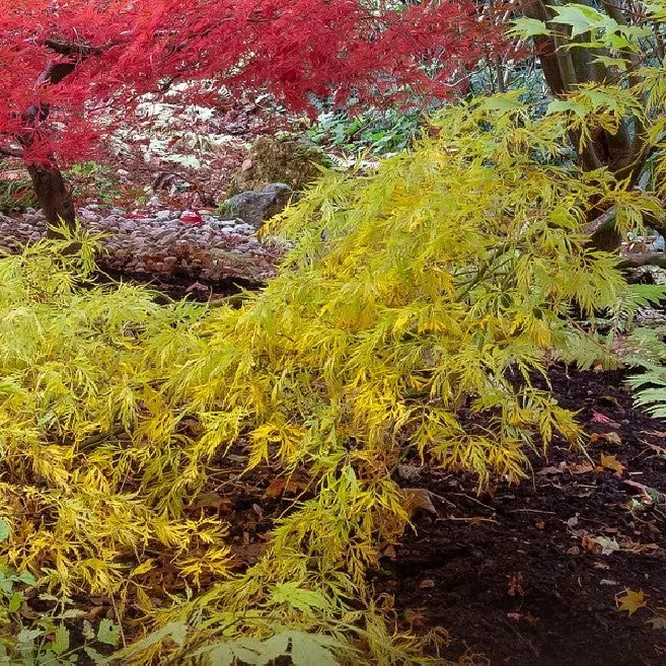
measured depth of the green leaf seen at column 299, row 597:
2.6 m.
